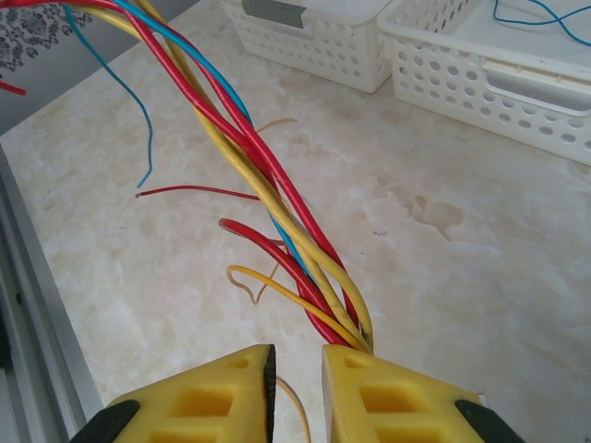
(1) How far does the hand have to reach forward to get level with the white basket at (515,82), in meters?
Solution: 0.190 meters.
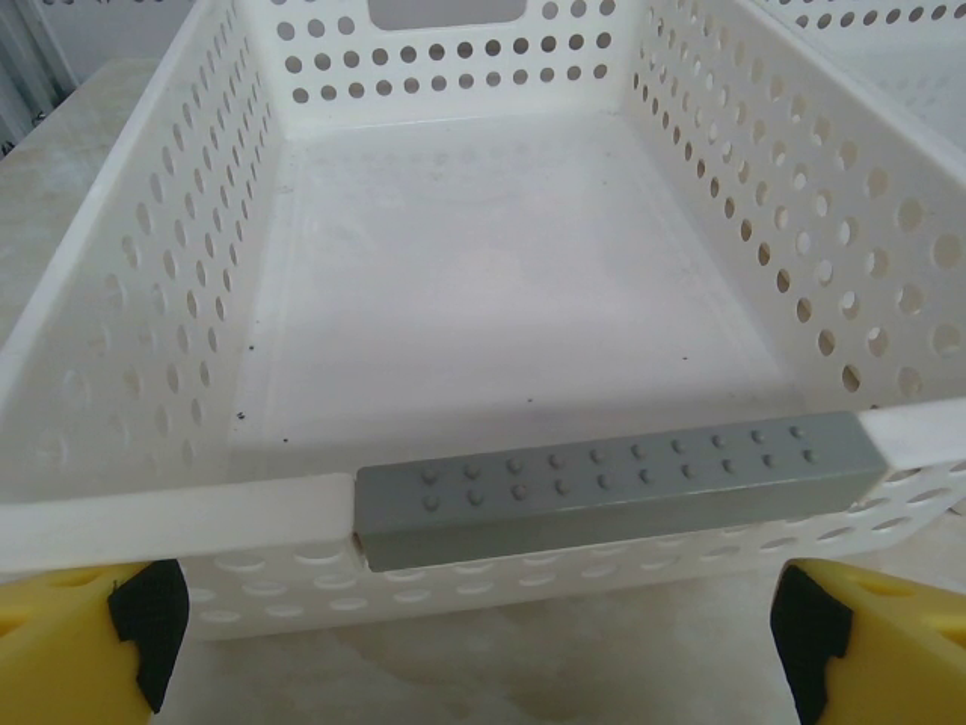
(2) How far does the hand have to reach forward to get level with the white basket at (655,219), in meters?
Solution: 0.195 meters.
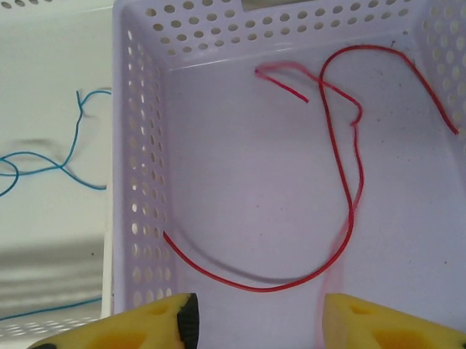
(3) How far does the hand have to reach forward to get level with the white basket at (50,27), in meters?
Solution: 0.314 meters.
